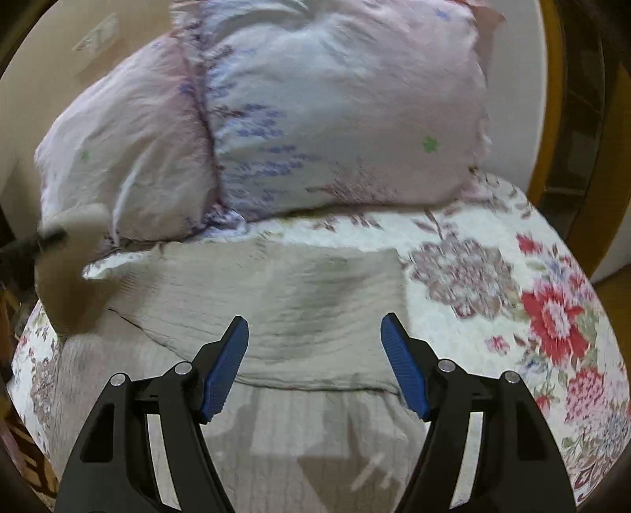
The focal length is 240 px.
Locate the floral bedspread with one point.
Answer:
(552,315)

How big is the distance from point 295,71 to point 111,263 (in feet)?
1.431

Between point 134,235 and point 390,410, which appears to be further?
point 134,235

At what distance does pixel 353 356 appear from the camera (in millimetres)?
191

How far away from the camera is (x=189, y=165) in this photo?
30.6 centimetres

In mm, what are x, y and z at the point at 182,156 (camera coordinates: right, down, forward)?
(-197, -148, 296)

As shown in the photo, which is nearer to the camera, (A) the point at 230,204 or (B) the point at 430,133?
(B) the point at 430,133

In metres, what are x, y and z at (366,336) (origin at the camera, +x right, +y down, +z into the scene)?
(0.044, 0.069, 0.203)

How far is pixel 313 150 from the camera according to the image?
285 millimetres

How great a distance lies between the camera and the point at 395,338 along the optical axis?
0.094 m

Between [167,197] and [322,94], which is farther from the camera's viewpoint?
[167,197]

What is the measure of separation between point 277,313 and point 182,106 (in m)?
0.313

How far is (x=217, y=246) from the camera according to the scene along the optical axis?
0.316 metres

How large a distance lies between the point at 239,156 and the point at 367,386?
0.311 meters

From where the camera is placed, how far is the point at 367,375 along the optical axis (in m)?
0.176

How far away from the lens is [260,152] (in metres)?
0.294

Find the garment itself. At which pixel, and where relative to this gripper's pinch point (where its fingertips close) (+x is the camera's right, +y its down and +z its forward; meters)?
(283, 298), offset (-0.035, 0.005, 0.114)

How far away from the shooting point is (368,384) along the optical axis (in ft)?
0.562

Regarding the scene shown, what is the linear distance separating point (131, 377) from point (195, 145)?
31.9cm
